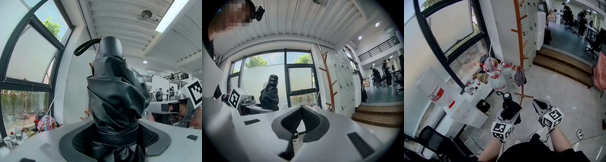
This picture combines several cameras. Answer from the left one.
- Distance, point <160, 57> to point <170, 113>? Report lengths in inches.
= 123.0
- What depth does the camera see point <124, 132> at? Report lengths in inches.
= 2.7
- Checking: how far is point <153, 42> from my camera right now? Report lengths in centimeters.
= 144.6
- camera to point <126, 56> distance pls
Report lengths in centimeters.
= 243.3
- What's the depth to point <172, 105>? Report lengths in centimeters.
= 9.1
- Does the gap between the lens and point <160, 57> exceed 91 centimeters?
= yes
